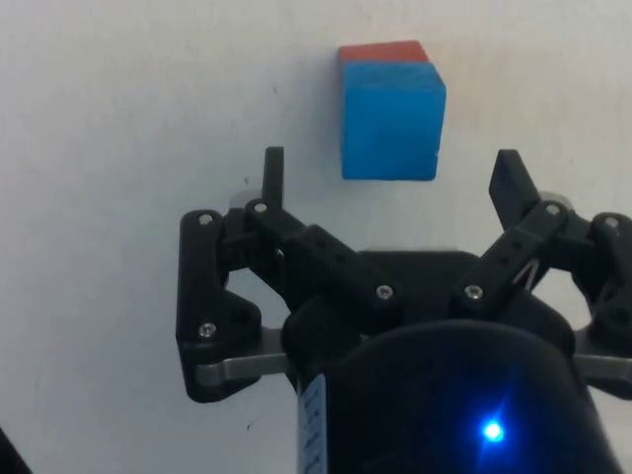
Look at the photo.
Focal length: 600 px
Looking through the camera, the surface at 261,165 is about 0.416m away.
The range offset of the red cube at 383,51 beyond the blue cube at 391,120 is 0.063m.
Measured from the camera, the closer of the surface at 221,444 and the surface at 615,49 is the surface at 615,49.
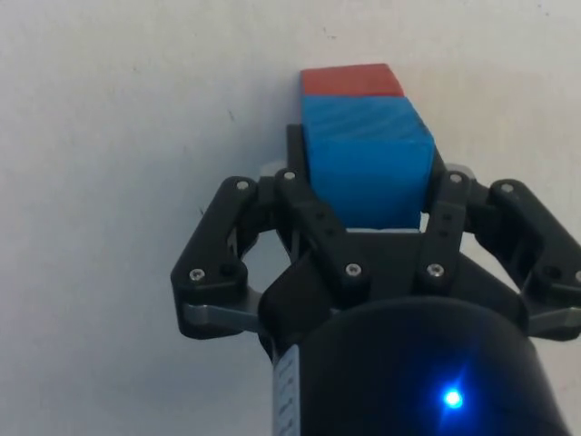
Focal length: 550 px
Looking through the camera, the red cube at 349,82 is about 0.286m away.
Measured from the camera, the closer of the surface at 7,339 and the surface at 49,128 is the surface at 49,128.
